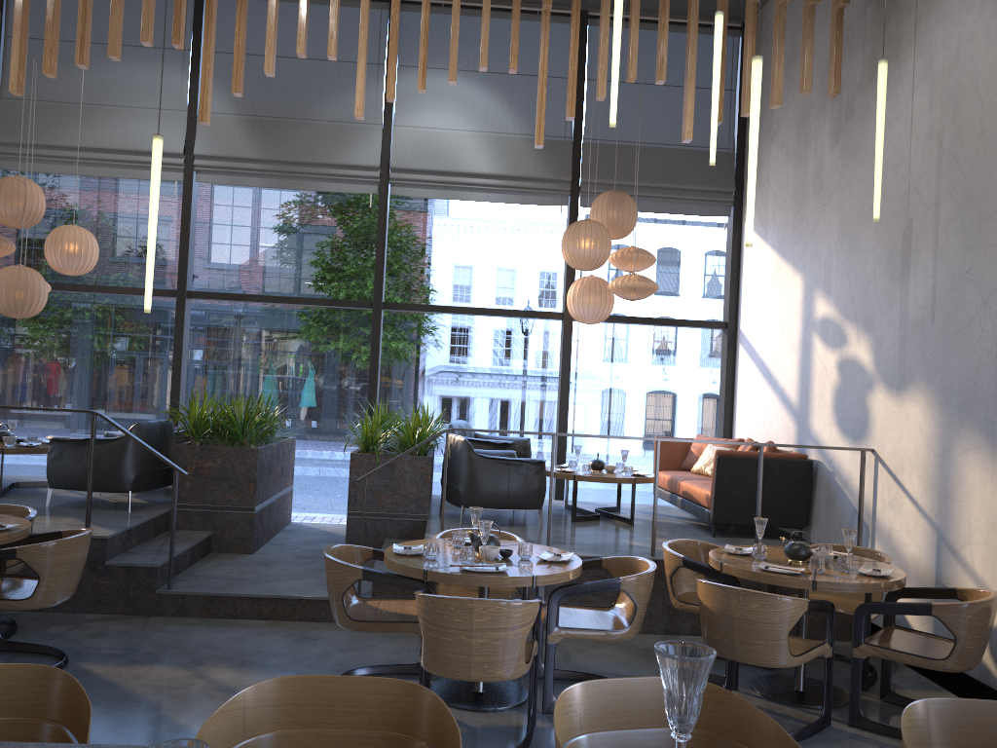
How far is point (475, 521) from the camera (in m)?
5.00
